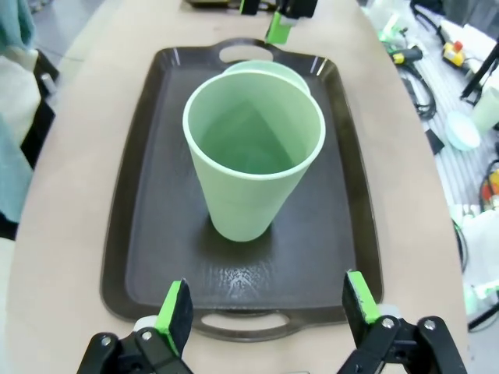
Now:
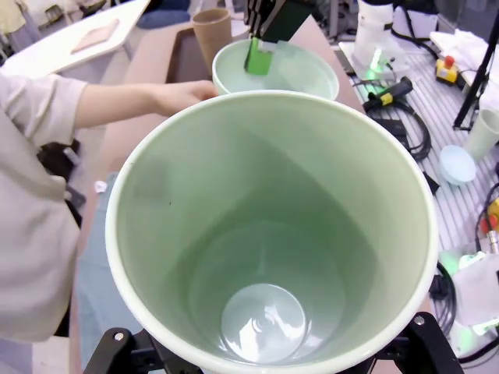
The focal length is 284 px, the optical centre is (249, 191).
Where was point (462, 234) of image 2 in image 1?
[464, 196]
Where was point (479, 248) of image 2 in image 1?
[482, 210]
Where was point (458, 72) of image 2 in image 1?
[464, 58]
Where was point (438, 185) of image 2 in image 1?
[443, 145]
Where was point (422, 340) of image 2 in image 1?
on the gripper
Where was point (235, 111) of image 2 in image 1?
moved
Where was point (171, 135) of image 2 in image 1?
moved
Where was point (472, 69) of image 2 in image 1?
[478, 59]
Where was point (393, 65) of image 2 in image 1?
[405, 34]
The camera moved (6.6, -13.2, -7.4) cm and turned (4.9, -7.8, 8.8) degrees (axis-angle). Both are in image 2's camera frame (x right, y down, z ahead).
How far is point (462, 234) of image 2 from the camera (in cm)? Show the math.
Match in image 1: (464, 196)
Lens distortion: too large to triangulate
Depth ≈ 53.6 cm
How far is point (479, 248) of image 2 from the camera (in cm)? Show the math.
Match in image 1: (482, 210)
Lens distortion: too large to triangulate
Depth ≈ 46.6 cm
